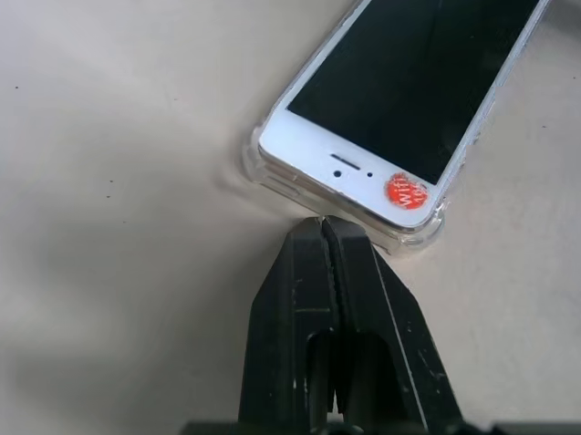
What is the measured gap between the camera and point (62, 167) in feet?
0.359

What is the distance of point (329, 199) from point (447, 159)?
35 mm

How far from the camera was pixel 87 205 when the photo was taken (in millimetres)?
106

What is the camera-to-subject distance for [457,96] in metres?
0.107

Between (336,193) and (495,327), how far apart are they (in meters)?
0.056

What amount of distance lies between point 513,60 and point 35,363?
0.160 m

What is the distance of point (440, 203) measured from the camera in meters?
0.101

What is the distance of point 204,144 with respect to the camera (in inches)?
4.46

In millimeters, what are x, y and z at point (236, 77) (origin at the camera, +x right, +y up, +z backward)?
(-18, 47, -121)

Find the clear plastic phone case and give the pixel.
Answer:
[411,238]

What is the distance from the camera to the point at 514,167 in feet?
0.365

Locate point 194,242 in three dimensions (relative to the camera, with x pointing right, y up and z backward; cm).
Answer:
(-2.7, -0.7, -10.4)

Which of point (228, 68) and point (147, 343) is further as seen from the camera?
point (228, 68)

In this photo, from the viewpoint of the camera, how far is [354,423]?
0.212ft

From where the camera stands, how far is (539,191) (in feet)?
0.358

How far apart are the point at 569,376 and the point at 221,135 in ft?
0.387
